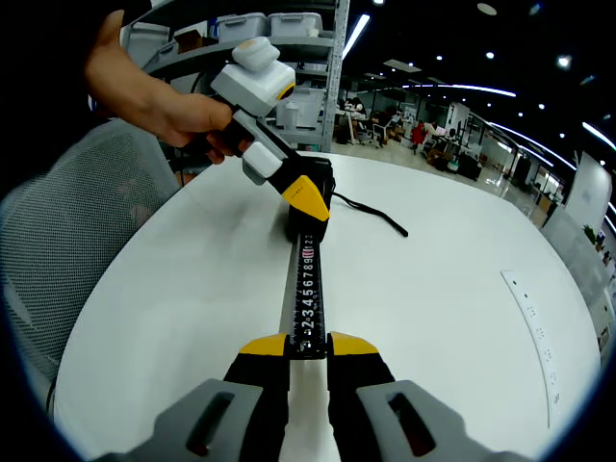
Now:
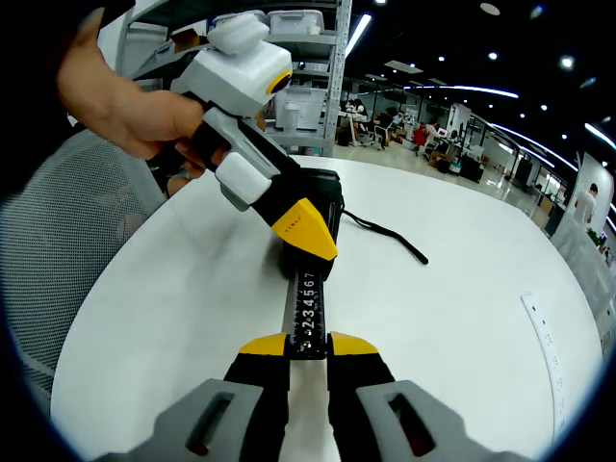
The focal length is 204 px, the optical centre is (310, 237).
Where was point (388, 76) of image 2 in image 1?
[387, 75]
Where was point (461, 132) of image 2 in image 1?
[459, 130]
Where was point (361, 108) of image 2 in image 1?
[360, 106]
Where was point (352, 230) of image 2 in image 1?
[344, 211]
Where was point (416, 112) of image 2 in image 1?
[414, 110]
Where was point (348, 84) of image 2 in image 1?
[348, 82]
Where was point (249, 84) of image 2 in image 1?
[265, 93]
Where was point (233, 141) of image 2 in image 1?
[256, 134]
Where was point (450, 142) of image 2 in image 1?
[448, 141]
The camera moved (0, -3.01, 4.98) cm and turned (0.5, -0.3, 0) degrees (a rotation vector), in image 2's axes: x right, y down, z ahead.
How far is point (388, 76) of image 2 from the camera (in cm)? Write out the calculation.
Match in image 1: (387, 75)
Lens distortion: too large to triangulate
Depth by eye: about 441.5 cm
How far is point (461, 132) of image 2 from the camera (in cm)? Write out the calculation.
Match in image 1: (459, 130)
Lens distortion: too large to triangulate
Depth by eye: about 385.1 cm
